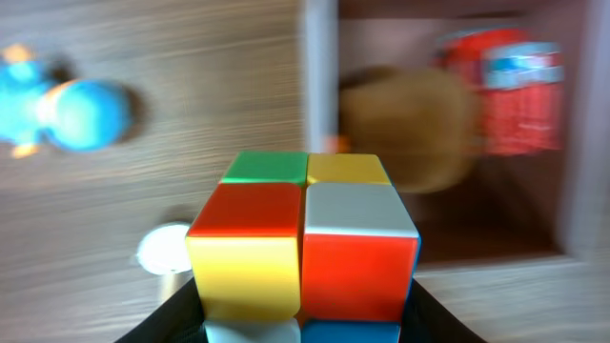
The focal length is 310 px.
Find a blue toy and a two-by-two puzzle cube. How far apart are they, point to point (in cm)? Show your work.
Blue toy: pixel (72, 112), depth: about 20.9 cm
Two-by-two puzzle cube: pixel (303, 236), depth: about 7.0 cm
Offset in the image plane: about 16.8 cm
Depth offset = 20.9 - 7.0 = 13.9 cm
Straight-line distance = sqrt(offset in the image plane^2 + depth offset^2) = sqrt(16.8^2 + 13.9^2) = 21.8 cm
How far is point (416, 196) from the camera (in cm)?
29.8
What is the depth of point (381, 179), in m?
0.088
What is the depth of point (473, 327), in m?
0.342
